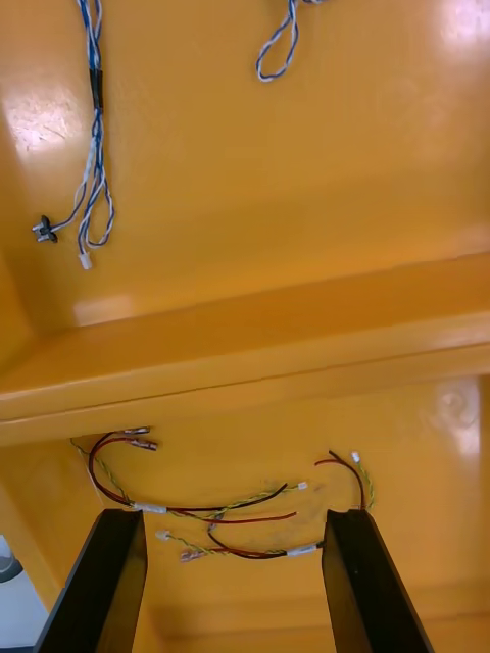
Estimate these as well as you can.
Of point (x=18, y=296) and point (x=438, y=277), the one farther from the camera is point (x=18, y=296).
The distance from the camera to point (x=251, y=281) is 23 cm.
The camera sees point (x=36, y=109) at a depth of 20 cm.
